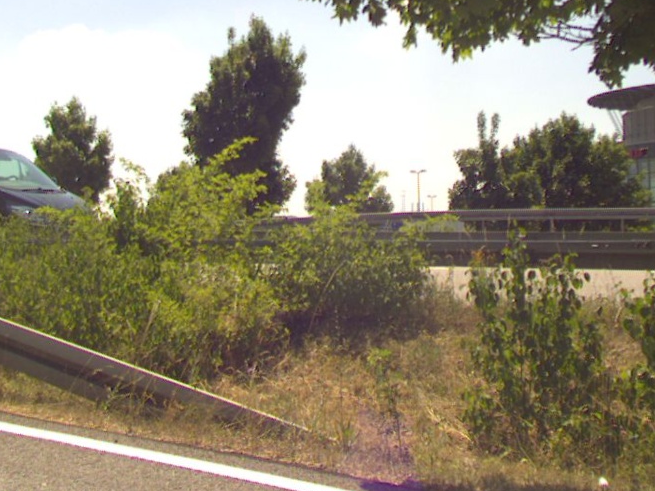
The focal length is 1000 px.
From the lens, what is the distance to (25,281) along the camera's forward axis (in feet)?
29.4

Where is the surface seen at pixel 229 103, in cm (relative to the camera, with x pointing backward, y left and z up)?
(-3506, 349, 493)

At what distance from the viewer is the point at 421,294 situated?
828cm

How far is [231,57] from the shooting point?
118 ft

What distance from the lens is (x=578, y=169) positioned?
149 ft

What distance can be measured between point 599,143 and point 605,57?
42089 millimetres

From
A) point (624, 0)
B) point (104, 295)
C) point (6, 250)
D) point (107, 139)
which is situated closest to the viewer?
point (624, 0)

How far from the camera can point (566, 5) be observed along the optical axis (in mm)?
5400

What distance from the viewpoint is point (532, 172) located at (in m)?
46.5

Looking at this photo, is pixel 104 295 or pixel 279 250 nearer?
pixel 104 295

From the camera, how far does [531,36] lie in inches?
194

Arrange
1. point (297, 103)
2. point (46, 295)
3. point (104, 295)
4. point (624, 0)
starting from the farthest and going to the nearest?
point (297, 103) > point (46, 295) > point (104, 295) > point (624, 0)

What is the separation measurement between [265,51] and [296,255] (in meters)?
27.5

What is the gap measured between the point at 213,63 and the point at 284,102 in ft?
10.9

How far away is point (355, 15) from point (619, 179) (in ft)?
135

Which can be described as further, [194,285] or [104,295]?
[194,285]

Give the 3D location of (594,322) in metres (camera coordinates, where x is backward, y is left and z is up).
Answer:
(-7.64, -1.95, -0.53)

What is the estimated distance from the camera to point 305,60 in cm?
3739

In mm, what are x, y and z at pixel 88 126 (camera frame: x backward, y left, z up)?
(-50526, 12366, 5958)

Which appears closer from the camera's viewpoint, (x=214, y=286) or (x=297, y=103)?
(x=214, y=286)

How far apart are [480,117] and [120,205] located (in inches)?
1241

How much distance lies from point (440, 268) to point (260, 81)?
2791cm

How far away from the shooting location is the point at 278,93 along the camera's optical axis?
3502 centimetres
